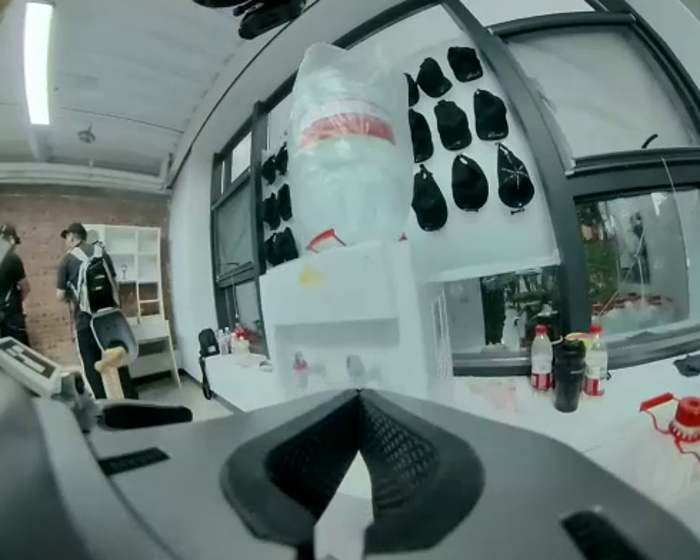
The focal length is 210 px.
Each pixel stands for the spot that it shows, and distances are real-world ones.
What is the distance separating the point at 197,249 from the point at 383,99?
226.2 cm

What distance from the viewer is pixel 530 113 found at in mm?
523

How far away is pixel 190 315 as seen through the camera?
1.848 meters

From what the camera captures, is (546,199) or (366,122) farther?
(546,199)

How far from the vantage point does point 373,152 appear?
365 mm

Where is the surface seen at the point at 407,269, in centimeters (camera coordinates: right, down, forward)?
(7.0, -1.3, 25.7)

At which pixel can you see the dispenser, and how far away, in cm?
(337, 297), 30.2 cm

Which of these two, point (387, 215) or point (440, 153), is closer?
point (387, 215)

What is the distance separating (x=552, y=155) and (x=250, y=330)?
224.0 cm

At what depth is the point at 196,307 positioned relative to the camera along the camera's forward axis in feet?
6.169

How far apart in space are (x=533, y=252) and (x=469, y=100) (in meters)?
0.709

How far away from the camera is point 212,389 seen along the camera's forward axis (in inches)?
64.53

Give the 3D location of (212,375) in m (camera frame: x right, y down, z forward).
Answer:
(-1.185, 0.794, 1.597)

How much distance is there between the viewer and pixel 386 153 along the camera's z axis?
0.374 m

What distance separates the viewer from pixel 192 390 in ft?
6.022

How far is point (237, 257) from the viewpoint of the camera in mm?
1762

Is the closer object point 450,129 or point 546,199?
point 546,199

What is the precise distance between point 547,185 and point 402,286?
2.402 ft
